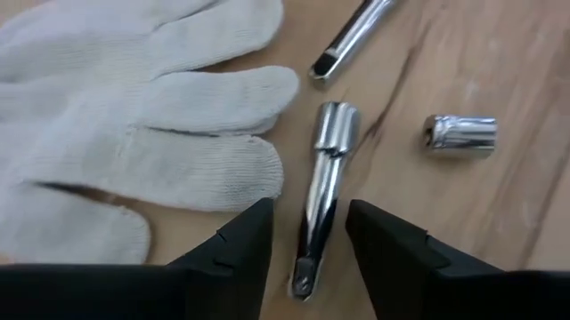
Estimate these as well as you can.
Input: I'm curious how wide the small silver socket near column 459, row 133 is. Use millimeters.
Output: 14 mm.
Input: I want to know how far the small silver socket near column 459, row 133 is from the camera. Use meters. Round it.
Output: 0.09 m.
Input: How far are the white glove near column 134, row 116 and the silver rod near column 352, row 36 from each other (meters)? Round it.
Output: 0.09 m.
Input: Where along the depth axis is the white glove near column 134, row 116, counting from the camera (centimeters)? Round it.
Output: 11 cm.
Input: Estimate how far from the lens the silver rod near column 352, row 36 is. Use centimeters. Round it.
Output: 11 cm.
